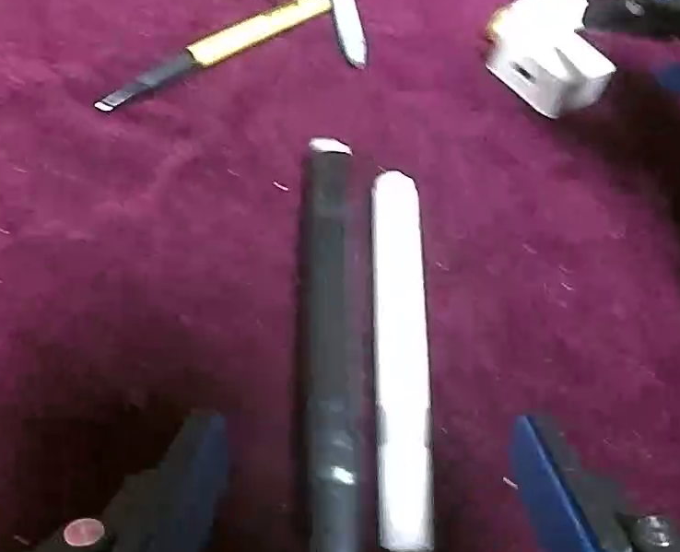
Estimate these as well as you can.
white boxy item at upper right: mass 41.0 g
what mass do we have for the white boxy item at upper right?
Its mass is listed as 41.0 g.
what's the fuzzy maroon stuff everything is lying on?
It's a piece of soft cloth.
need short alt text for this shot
A gripper reaches toward a dark stick-shaped item and a white one lying side by side on a maroon surface.
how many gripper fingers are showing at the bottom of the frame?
Two
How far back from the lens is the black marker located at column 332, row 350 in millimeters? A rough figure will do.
168
